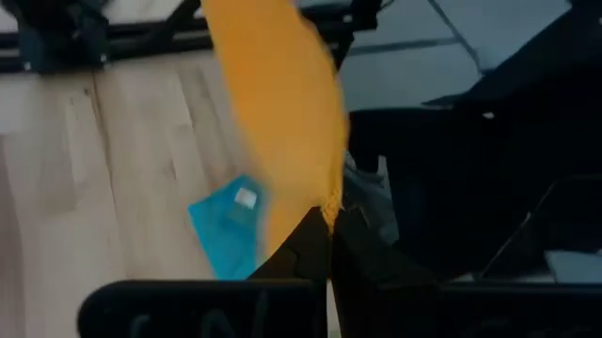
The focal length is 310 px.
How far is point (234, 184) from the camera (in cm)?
48.5
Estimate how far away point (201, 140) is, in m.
0.514
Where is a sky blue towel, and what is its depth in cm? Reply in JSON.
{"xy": [227, 214], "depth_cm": 45.3}
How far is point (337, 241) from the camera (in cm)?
8.5
